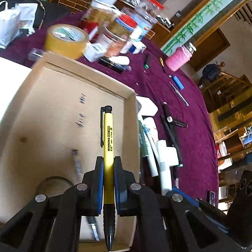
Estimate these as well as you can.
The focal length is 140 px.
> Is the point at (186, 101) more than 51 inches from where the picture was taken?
no
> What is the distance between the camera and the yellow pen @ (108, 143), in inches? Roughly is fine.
5 inches
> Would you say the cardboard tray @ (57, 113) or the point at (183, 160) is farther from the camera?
the point at (183, 160)
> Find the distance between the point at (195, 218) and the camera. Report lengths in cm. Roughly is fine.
5 centimetres
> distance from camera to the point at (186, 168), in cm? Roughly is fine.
37 centimetres
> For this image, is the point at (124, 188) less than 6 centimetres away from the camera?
no
